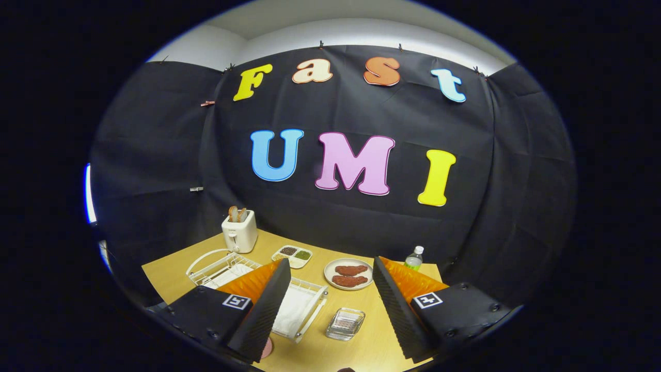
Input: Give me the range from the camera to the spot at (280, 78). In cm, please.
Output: About 72.1 cm
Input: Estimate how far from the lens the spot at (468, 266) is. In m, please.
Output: About 0.625 m
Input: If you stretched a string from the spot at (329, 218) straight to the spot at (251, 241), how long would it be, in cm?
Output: About 40.2 cm
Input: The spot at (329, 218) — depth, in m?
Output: About 0.826 m
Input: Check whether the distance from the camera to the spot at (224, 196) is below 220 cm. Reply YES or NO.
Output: YES
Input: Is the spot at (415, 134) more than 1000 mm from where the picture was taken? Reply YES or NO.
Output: NO
